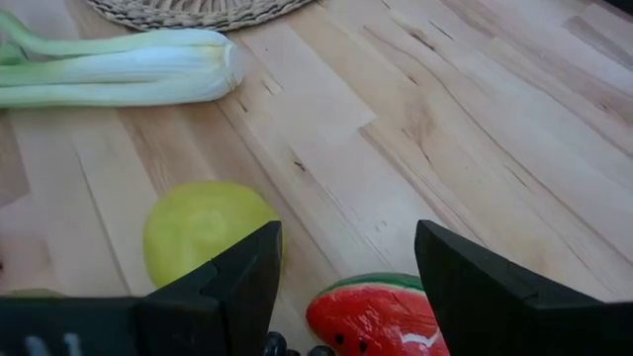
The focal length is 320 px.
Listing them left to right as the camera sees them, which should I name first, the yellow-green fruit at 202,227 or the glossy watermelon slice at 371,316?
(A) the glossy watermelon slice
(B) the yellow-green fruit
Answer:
B
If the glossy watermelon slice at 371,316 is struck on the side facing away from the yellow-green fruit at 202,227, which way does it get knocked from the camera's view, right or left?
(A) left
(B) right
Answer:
A
